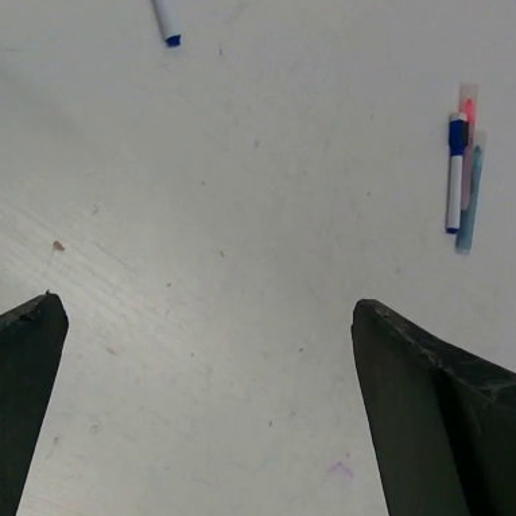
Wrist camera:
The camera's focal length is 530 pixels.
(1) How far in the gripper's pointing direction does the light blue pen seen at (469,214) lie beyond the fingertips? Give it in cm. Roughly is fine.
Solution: 25 cm
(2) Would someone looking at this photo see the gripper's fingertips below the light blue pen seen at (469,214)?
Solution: Yes
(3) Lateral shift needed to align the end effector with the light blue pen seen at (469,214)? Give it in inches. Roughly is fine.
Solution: Right 9 in
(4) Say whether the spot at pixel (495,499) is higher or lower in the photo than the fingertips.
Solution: Lower
